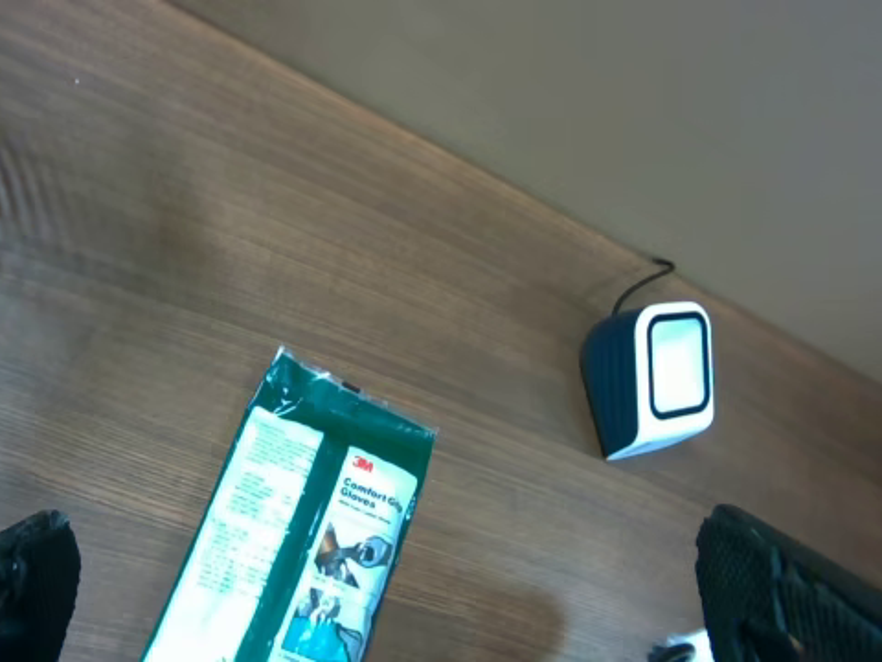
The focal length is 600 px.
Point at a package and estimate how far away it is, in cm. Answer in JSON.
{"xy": [291, 559], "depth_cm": 38.2}
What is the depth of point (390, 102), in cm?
53.5
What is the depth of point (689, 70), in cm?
43.2
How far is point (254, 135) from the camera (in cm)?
48.8
